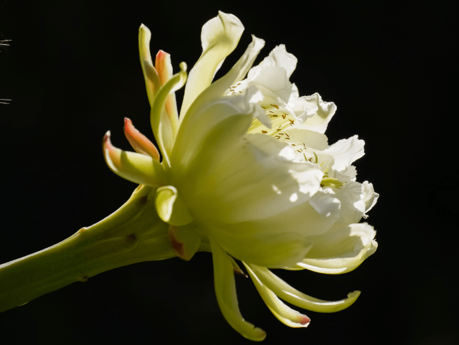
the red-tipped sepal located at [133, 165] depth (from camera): 246 mm
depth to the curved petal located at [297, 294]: 279 mm
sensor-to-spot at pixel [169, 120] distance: 273 mm
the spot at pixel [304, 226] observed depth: 256 mm
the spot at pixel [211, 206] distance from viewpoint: 255 mm
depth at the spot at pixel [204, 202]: 256 mm
